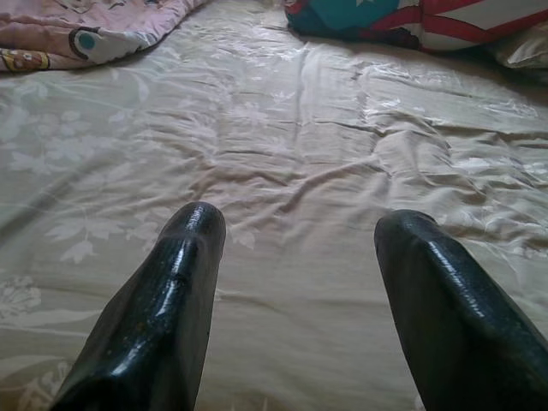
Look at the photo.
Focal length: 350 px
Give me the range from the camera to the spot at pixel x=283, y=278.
14.5 inches.
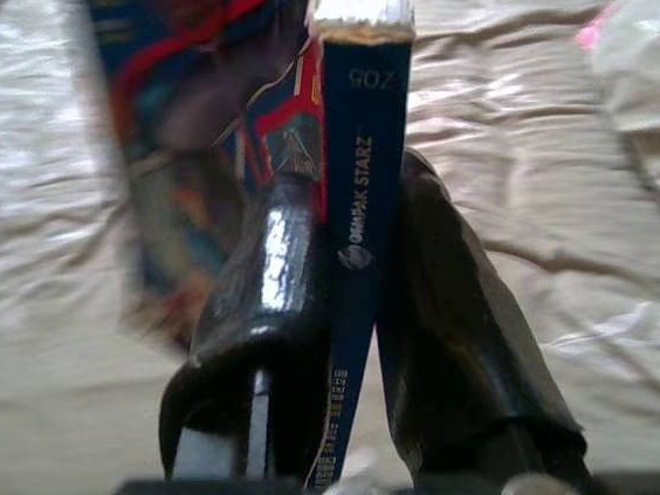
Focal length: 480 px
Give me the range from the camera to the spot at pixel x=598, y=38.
19.9 inches.
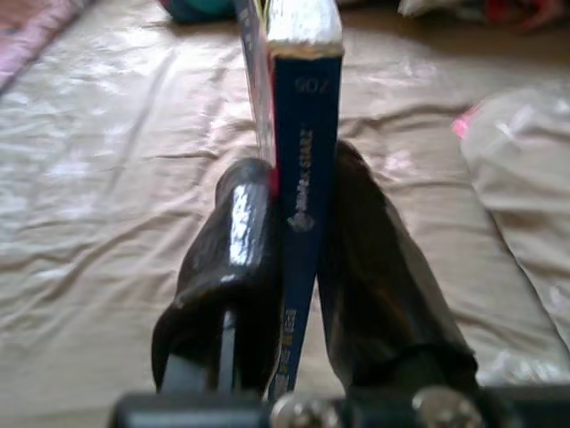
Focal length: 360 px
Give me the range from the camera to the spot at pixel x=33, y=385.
14.8 inches.
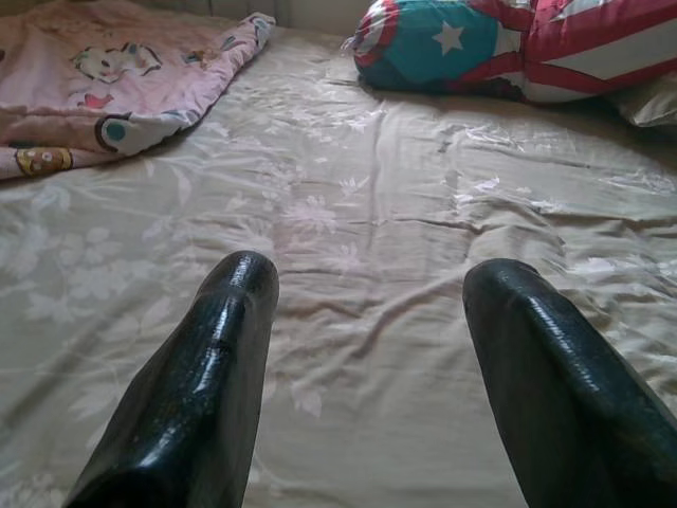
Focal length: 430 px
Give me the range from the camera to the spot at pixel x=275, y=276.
4.2 inches.
